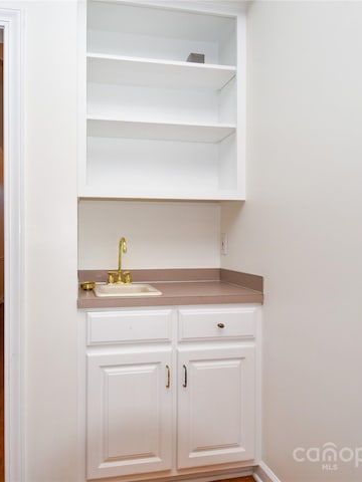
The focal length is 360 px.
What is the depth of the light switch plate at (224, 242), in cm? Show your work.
Edge pixels: (224, 233), (224, 255)
Physical span ≈ 13.6 cm
Span in the image = 255 − 233 = 22 px
Depth = focal length × physical span / span in the image = 360 × 13.6 / 22 = 222.5 cm
